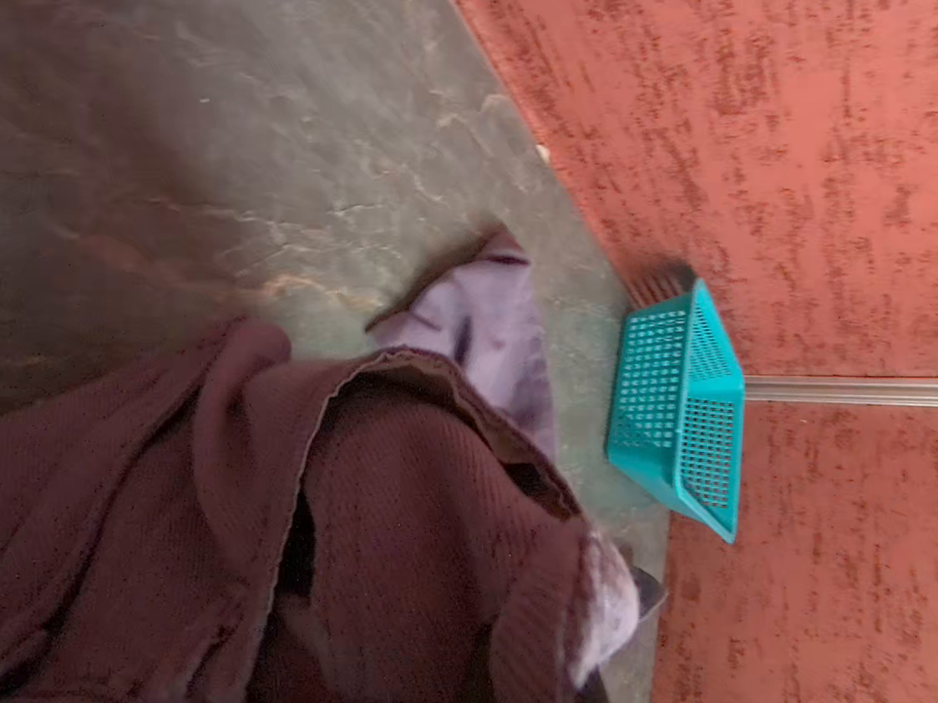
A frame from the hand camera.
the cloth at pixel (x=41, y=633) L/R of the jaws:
left
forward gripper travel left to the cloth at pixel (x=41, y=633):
5 cm
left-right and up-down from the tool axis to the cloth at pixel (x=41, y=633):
14 cm to the left, 6 cm down
